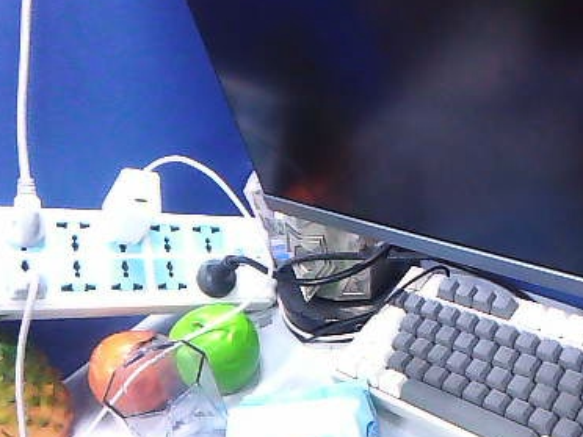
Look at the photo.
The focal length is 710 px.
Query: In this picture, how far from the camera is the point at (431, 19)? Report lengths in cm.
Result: 35.1 cm
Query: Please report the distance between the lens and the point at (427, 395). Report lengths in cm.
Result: 54.5 cm
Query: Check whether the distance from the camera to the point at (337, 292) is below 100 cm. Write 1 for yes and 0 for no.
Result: 1
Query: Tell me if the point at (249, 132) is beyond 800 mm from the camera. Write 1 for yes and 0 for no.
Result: 0
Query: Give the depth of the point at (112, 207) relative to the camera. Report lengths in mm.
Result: 652 mm
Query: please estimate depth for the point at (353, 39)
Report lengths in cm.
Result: 39.9 cm
